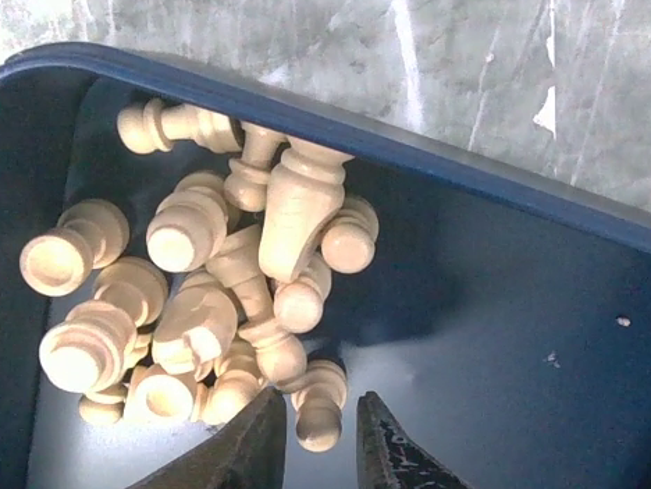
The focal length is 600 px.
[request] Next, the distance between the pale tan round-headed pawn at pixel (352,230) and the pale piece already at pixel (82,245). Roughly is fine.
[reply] I'd say 2 inches.
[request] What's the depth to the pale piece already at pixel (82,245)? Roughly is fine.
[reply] 5 inches, roughly.
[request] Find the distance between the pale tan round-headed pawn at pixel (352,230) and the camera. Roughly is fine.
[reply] 5 inches, roughly.
